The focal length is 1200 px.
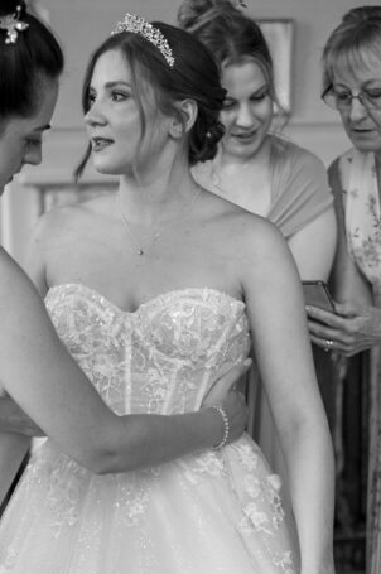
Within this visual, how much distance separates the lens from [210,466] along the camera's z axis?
6.64 ft

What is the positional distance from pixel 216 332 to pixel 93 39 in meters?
2.55

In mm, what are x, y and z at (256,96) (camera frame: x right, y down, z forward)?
(142, -410, 2603)

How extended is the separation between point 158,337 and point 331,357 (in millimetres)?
2008

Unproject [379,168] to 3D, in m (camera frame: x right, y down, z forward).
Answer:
(0.40, -0.25, 2.57)

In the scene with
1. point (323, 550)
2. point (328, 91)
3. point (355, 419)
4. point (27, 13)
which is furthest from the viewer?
point (355, 419)

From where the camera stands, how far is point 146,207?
6.83ft

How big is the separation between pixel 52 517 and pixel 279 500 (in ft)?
1.28

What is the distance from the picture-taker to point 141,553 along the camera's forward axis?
1.94 meters

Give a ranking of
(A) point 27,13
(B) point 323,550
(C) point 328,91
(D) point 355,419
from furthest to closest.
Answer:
(D) point 355,419, (C) point 328,91, (B) point 323,550, (A) point 27,13

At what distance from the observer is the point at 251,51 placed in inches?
102

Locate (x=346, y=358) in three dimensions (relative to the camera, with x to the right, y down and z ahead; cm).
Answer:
(54, 25, 417)

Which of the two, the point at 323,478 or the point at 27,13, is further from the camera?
the point at 323,478

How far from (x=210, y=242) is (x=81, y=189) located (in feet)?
7.81

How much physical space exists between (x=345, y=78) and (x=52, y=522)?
41.0 inches

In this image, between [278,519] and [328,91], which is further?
[328,91]

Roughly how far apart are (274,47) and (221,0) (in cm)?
183

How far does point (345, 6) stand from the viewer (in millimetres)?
4554

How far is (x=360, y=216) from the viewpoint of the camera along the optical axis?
257cm

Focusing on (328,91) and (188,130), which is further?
(328,91)

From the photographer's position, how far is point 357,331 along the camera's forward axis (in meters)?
2.30

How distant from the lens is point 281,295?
1.98 m

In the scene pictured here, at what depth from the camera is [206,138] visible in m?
2.10
